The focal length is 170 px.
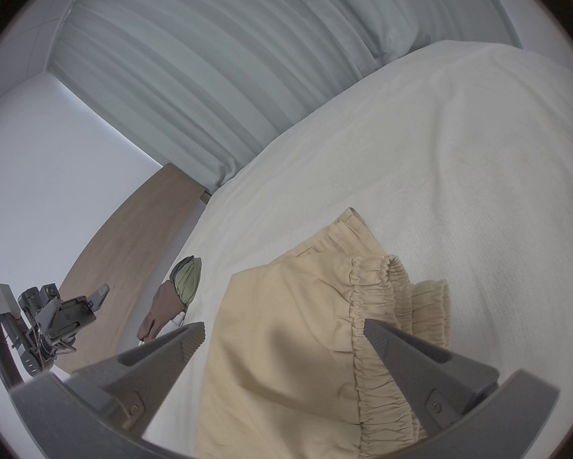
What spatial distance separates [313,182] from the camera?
324mm

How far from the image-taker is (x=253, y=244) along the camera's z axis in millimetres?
336

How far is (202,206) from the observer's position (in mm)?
1293

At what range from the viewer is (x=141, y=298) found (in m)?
0.70

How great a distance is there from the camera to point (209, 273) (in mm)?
422

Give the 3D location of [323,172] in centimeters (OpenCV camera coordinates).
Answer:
(7.2, -10.9, 32.2)

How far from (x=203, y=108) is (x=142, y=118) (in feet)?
1.65

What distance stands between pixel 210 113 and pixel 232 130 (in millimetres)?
194

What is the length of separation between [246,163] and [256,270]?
1160mm

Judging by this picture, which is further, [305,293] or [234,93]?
[234,93]

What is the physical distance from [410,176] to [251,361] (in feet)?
0.84

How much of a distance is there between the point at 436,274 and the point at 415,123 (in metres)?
0.26

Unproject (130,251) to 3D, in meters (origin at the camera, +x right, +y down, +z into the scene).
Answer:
(-0.871, 0.113, 0.747)

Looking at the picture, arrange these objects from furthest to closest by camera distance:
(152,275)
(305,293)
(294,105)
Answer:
(294,105) → (152,275) → (305,293)

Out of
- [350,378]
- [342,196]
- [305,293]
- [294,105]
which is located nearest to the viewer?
[350,378]

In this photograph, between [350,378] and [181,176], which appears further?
[181,176]

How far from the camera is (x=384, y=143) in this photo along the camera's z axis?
0.804 feet

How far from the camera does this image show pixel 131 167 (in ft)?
3.18

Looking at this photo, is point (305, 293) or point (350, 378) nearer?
point (350, 378)

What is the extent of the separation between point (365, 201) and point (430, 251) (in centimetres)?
9.9

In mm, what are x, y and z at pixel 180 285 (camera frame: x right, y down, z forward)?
(-309, 158, 433)

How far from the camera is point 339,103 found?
0.63 metres

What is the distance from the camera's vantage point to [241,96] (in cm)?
88.5
